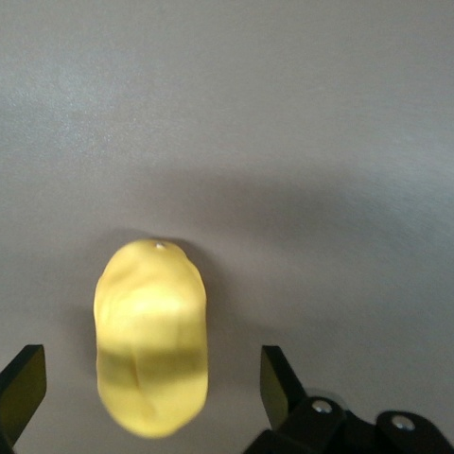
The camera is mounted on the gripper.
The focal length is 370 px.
claw alignment to the potato at (149, 297): 1 millimeter left, 35 millimeters up
depth of the potato at (149, 297): 155 millimeters
